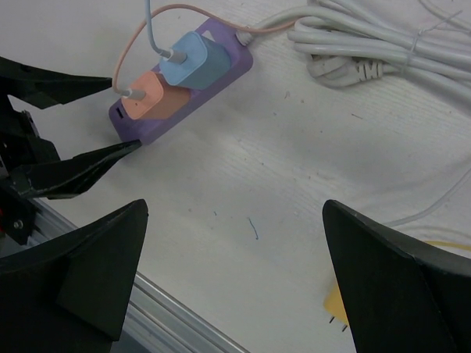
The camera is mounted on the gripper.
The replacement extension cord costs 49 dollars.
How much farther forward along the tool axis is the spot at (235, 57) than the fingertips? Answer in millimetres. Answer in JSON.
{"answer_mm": 162}
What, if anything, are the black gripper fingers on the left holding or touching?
They're at the purple block with plugs in it.
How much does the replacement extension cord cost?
The replacement extension cord costs 49 dollars.
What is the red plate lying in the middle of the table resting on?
There's no red plate there; the middle is mostly bare.
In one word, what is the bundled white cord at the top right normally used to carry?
Electricity
